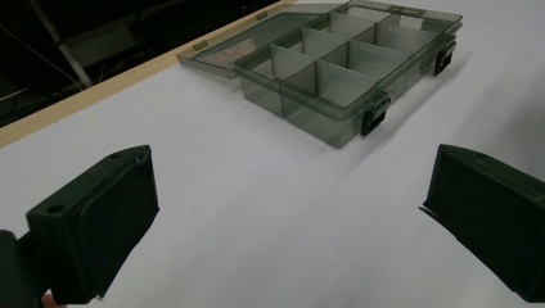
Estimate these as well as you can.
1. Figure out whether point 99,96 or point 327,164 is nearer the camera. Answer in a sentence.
The closer one is point 327,164.
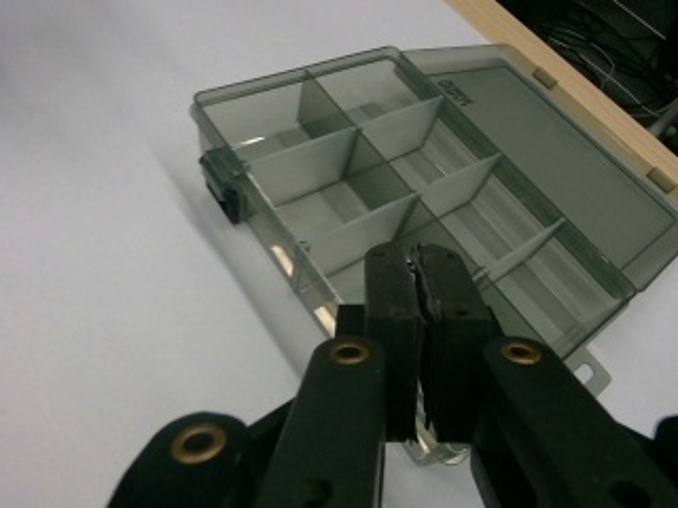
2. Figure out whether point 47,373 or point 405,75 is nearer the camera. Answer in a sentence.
The closer one is point 47,373.
